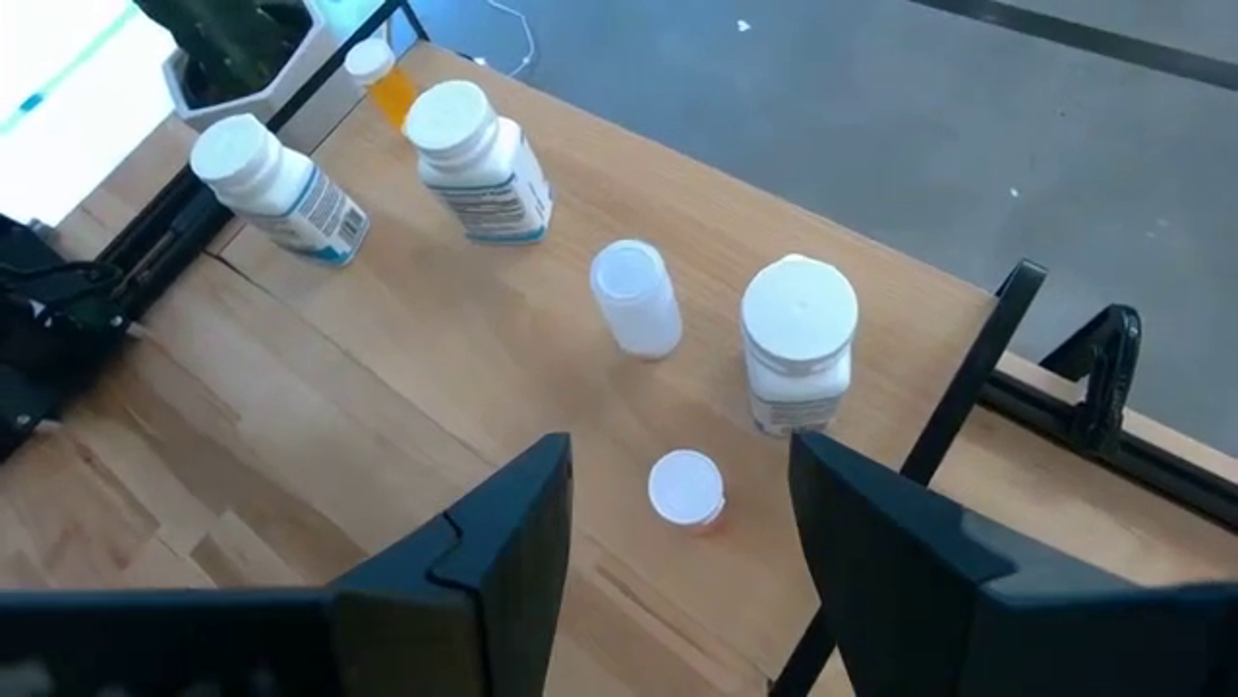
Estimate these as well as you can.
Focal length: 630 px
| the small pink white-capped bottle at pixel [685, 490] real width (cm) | 2.7 |
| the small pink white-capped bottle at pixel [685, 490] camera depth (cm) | 22.1 |
